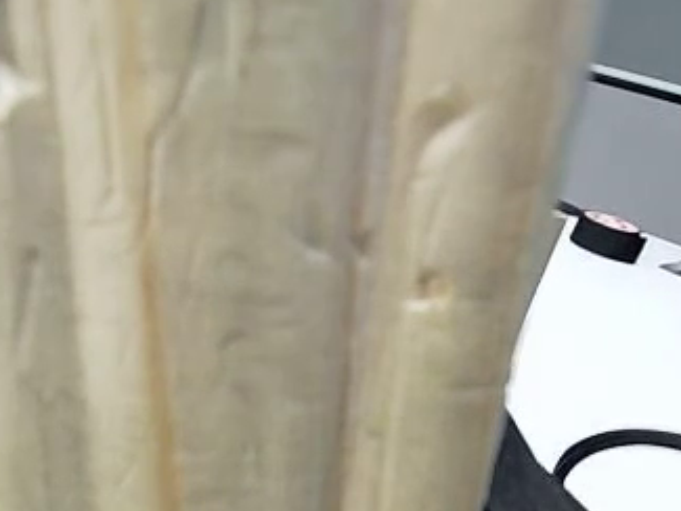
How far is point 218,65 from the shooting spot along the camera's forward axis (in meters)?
0.045

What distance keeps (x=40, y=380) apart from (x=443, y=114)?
0.038 meters

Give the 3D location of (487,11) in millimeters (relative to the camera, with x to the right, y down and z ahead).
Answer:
(9, -16, 46)

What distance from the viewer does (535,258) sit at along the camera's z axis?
0.053 m

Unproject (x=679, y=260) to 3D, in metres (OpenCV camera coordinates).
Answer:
(0.569, 0.015, 1.196)

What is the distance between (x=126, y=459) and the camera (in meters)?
0.051

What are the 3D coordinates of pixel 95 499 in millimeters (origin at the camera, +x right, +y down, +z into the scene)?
(-21, 22, 52)

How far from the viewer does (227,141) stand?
0.046 m

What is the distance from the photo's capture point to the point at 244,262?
0.049 metres

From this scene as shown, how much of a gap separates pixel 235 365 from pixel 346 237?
0.014m

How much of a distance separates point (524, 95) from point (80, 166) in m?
0.032

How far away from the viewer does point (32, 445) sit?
0.050m

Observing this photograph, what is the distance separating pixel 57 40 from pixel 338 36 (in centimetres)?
1.9

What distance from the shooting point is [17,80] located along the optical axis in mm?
44

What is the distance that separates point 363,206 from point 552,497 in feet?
0.126

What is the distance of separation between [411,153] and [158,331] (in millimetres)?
24

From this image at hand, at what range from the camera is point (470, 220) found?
5.0 centimetres

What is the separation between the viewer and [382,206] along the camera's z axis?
0.049m
